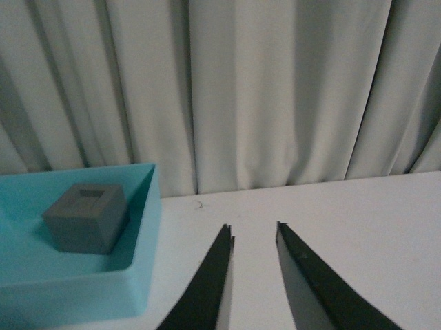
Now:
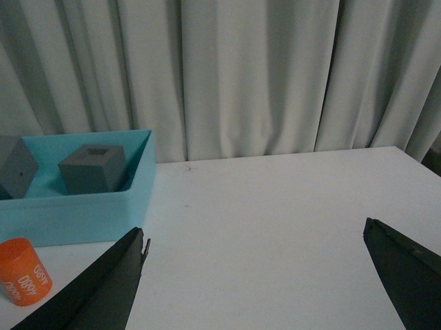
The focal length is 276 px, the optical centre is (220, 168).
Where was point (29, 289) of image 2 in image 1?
out of view
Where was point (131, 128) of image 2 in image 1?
[130, 160]
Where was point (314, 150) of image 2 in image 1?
[345, 179]
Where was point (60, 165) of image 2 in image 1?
[44, 216]
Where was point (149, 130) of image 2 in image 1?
[153, 164]
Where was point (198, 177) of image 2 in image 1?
[211, 217]
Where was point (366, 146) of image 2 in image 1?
[405, 171]
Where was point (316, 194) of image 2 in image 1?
[357, 241]
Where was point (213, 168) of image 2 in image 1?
[228, 204]
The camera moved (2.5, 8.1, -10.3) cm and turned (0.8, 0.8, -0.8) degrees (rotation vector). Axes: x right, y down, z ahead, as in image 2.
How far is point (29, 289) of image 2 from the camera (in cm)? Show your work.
Match in image 1: out of view, so can't triangulate
Depth ≈ 35.2 cm
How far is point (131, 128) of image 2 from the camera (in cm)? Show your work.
Match in image 1: (130, 160)
Lens distortion: small
Without the rotation = (130, 160) rotated by (-0.8, -0.8, 0.8) degrees = (126, 163)
Shift in y = 163 − 128 = 35 px
Pixels from centre = 163 − 168 = -5 px
Depth = (focal length × move down − pixels from centre × move ahead) / shift = (276 × 8.1 − (-5) × (-10.3)) / 35 = (2235.6 − 51.5) / 35 = 2184.1 / 35 = 62.4 cm
